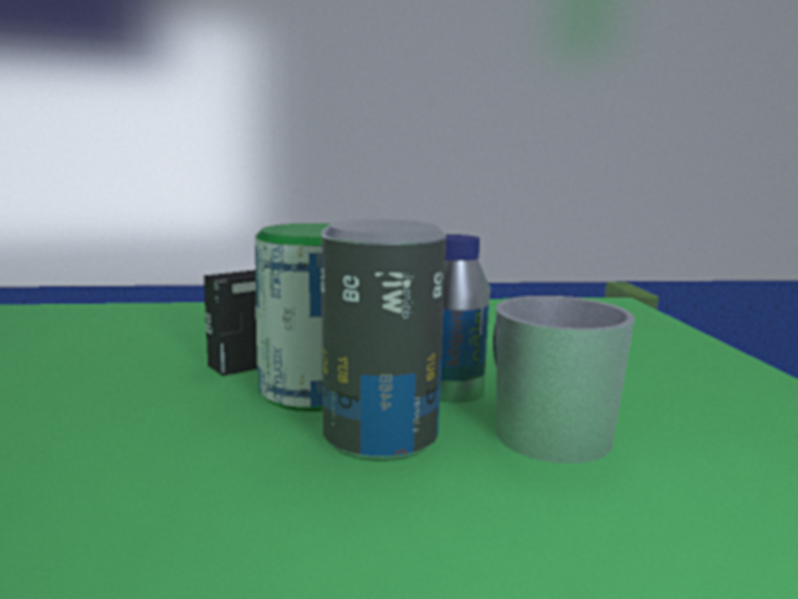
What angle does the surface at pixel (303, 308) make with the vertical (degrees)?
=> About 0°
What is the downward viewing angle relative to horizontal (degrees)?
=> About 14°
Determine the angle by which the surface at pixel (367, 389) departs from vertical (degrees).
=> About 0°
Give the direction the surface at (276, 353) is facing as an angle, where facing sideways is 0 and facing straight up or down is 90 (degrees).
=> About 0°
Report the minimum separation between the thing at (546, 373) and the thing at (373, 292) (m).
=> About 0.030 m
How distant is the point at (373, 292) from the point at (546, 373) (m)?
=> About 0.100 m
